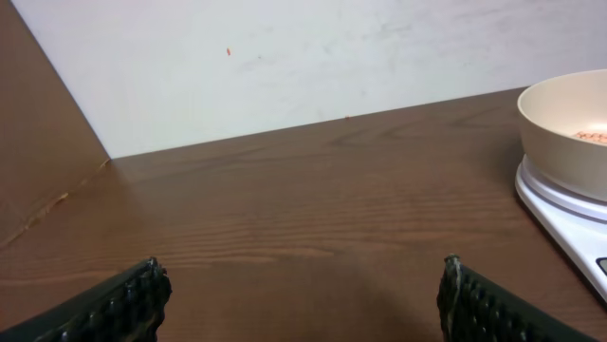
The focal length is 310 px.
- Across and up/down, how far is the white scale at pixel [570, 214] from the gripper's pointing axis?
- right by 23.4cm / down by 8.0cm
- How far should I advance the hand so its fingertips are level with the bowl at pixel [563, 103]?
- ~25.9cm
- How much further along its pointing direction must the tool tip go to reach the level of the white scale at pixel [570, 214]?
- ~15.5cm
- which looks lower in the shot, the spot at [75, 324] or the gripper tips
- the spot at [75, 324]
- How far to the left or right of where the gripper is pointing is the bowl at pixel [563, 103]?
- right by 28.0cm
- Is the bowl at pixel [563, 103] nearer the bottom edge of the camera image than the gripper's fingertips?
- no
